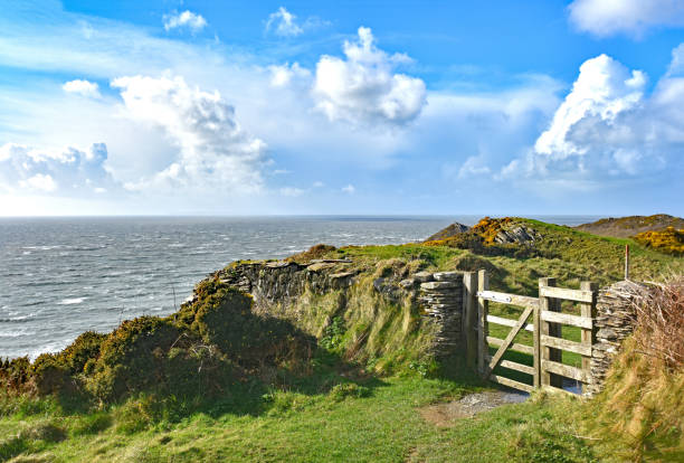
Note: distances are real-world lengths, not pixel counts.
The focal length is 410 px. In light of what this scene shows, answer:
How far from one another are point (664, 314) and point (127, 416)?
466 inches

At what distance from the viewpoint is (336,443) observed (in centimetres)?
818

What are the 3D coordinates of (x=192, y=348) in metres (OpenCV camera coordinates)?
(-4.32, 3.38, 11.88)

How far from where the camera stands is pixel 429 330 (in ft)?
40.6

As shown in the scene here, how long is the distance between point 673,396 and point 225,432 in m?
8.35

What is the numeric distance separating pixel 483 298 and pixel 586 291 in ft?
9.50

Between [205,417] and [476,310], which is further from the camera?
[476,310]

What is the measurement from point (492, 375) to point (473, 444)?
168 inches

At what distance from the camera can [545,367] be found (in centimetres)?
1021

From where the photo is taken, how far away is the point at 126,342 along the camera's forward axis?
11461mm

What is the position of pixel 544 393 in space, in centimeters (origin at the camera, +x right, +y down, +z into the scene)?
(478, 381, 967)

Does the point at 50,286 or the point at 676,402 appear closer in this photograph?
the point at 676,402

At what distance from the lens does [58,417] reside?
10.5 m

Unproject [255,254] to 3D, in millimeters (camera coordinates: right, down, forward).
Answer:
(-15407, 4075, 72938)

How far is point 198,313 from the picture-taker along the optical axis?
1263cm

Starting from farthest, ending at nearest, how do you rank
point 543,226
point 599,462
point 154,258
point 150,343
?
point 154,258, point 543,226, point 150,343, point 599,462

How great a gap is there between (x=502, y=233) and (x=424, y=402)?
32.3 metres

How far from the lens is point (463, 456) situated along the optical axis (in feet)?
23.9

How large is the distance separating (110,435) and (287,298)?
915cm

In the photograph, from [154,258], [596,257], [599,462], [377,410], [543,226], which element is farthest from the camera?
[154,258]

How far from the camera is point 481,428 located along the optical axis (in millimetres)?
8352

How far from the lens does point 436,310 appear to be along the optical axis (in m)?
12.3

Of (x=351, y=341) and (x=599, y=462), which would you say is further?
(x=351, y=341)
